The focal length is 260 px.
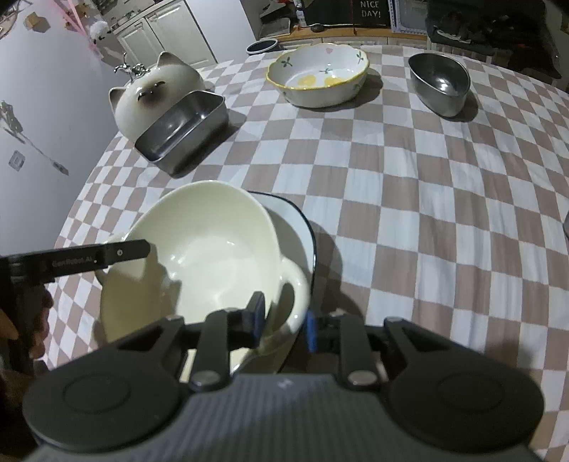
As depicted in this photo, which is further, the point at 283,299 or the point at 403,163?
the point at 403,163

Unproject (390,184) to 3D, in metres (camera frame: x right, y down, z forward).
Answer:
(0.103, -0.054, 0.241)

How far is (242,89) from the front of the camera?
38.5cm

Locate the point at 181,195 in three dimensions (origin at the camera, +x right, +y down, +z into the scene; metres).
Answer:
(-0.087, -0.037, 0.206)

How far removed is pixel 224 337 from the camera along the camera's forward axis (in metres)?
0.076

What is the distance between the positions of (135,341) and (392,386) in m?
0.074

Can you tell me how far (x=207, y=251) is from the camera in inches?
8.53

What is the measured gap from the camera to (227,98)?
1.255 ft

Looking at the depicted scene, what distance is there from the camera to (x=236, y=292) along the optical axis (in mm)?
195

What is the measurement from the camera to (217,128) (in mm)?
326

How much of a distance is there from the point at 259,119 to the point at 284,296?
0.278 metres

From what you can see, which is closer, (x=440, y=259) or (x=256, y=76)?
(x=440, y=259)

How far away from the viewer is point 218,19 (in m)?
1.411

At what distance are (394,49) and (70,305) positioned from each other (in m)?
0.668

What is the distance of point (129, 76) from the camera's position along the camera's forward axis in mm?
823

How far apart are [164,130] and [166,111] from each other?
0.037 meters

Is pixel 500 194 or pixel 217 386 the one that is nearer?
pixel 217 386

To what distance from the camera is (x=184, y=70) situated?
345 millimetres

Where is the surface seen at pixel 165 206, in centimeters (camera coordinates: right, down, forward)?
(-10.4, -2.9, 21.0)

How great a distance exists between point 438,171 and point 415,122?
79 millimetres

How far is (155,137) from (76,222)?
21.9 centimetres

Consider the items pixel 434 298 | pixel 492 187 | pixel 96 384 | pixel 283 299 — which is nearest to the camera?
pixel 96 384

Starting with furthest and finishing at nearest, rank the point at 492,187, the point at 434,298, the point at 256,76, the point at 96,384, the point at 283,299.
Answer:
the point at 256,76
the point at 492,187
the point at 434,298
the point at 283,299
the point at 96,384
